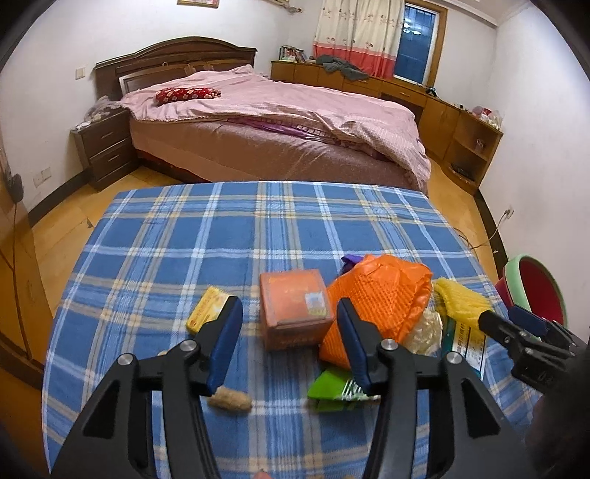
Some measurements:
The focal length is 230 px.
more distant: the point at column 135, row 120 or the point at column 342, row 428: the point at column 135, row 120
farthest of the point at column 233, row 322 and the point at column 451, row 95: the point at column 451, row 95
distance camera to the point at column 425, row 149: 2.38 meters
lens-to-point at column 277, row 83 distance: 1.85 meters
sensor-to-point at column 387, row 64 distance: 2.20 meters
